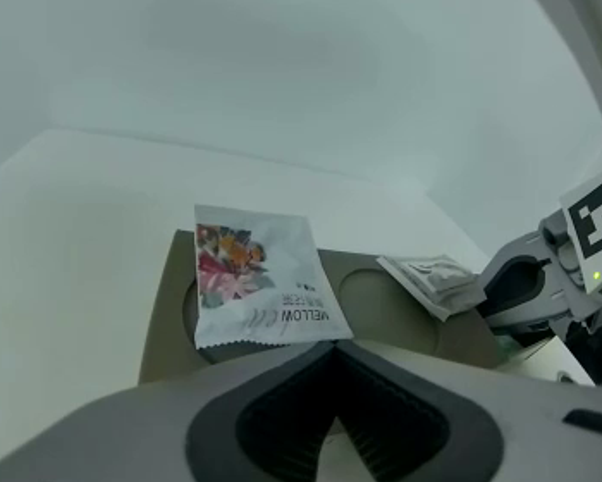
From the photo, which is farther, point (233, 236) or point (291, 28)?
point (291, 28)

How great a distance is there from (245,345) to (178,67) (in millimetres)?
401

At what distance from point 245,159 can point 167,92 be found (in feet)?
0.543

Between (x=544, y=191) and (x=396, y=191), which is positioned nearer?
(x=396, y=191)

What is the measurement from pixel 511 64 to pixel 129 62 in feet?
2.537

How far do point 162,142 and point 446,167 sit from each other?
62.2 cm

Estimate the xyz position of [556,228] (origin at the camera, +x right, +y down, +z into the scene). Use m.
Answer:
(0.215, -0.006, 0.159)

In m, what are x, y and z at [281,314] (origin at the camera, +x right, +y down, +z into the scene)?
(-0.011, 0.039, 0.136)

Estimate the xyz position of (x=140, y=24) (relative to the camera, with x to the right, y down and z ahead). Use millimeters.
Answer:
(-241, -298, 272)

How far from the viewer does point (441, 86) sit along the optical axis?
1.401 ft

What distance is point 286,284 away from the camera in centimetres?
15.2

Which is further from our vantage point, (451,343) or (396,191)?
(396,191)

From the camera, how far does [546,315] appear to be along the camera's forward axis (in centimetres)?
16.5

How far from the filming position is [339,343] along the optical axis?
0.351 feet

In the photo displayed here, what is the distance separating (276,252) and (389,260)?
97 millimetres

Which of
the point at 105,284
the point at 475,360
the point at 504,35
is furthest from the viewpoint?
the point at 504,35

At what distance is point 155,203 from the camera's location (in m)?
0.282

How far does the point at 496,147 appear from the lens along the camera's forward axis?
1.851ft

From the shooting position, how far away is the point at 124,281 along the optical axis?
202 millimetres

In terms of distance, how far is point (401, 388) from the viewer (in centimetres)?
6.7

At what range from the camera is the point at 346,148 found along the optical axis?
481mm

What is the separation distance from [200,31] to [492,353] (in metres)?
0.509

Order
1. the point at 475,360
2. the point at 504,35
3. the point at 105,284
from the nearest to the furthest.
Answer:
the point at 475,360, the point at 105,284, the point at 504,35
